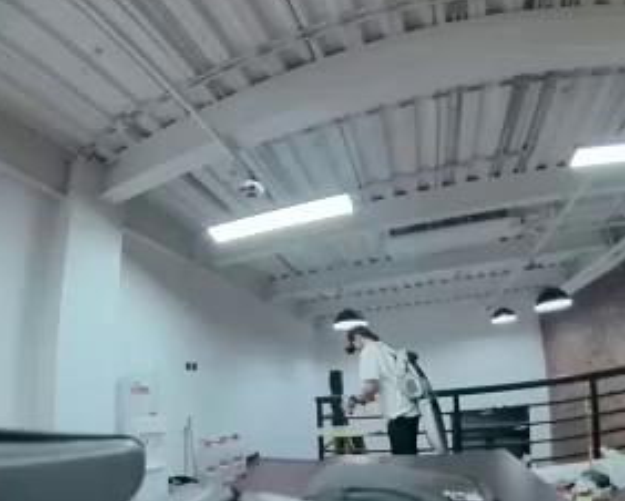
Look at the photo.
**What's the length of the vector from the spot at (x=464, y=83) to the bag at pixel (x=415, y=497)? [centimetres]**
214.9cm

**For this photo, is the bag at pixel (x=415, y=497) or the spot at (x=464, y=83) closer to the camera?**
the bag at pixel (x=415, y=497)

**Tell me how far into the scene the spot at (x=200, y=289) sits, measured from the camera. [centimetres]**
402.0cm

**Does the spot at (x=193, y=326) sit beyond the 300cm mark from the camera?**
yes

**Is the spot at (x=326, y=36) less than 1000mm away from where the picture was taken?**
no

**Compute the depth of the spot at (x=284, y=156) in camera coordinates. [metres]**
3.025m

